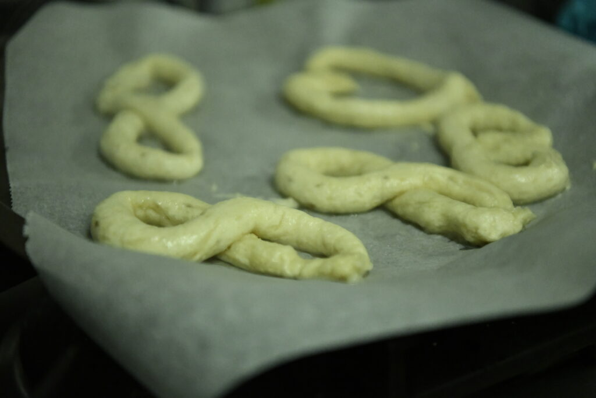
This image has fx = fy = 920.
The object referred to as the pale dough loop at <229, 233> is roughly 11.5 centimeters long.
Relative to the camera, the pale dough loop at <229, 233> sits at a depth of 37.8 centimeters.
